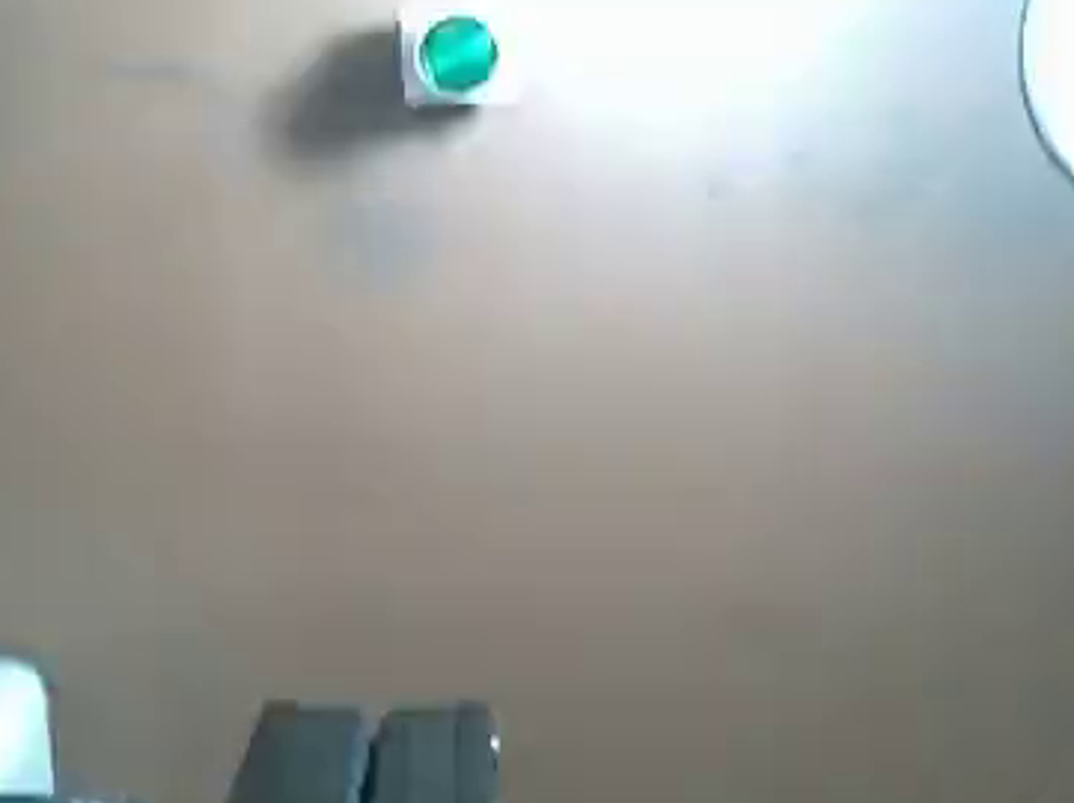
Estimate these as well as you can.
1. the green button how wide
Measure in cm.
2.2 centimetres
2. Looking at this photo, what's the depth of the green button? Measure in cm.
33.4 centimetres
